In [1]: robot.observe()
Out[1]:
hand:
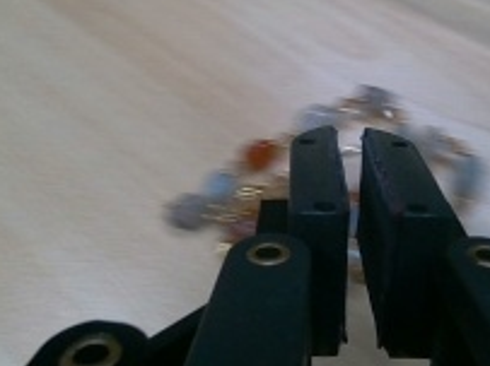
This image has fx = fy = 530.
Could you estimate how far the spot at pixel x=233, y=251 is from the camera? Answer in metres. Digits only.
0.07
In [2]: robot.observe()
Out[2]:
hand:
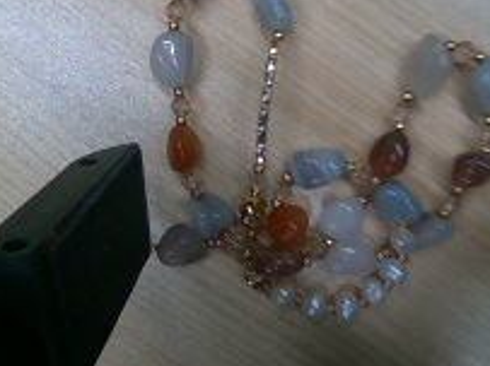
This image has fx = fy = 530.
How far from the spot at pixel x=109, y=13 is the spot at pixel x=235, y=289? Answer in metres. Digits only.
0.06
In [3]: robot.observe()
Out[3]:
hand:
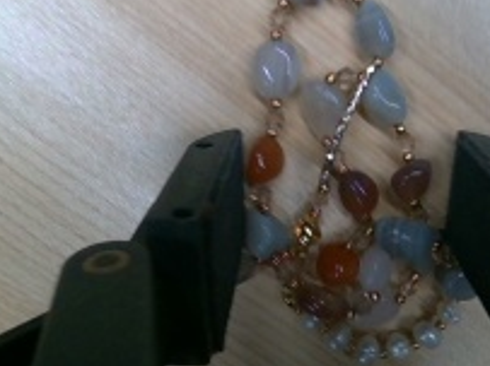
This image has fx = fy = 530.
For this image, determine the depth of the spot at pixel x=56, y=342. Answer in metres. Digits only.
0.06
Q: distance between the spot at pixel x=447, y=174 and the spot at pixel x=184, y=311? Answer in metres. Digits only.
0.06
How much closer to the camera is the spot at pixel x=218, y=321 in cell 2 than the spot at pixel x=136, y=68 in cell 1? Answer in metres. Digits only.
0.05
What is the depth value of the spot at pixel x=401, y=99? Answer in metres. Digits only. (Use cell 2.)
0.10
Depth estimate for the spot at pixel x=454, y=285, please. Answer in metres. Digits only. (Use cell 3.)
0.11
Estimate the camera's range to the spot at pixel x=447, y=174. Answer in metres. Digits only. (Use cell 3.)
0.10
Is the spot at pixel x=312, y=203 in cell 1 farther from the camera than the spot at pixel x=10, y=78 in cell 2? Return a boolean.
False
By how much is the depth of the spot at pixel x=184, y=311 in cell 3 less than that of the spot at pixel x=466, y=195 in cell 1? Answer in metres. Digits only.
0.05
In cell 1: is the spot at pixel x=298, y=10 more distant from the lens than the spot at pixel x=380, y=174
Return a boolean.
True
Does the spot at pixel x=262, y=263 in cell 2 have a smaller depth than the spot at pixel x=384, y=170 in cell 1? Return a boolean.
False
